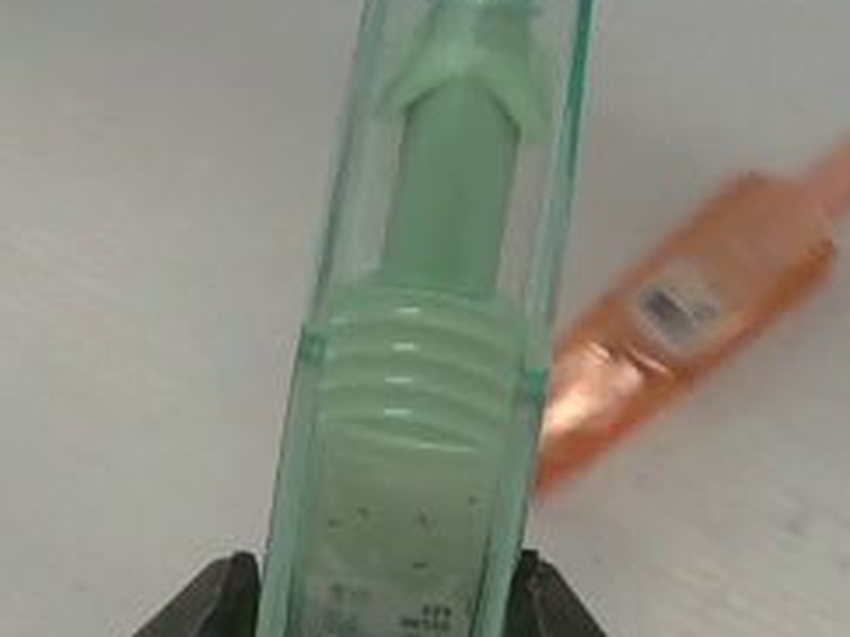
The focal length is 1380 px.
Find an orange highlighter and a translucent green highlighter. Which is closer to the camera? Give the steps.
Orange highlighter: pixel (757, 250), depth ≈ 27.7 cm
Translucent green highlighter: pixel (421, 379), depth ≈ 13.7 cm
Depths: 13.7 < 27.7
Answer: translucent green highlighter
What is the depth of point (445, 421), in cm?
13.7
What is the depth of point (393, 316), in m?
0.138
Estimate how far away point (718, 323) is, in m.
0.274
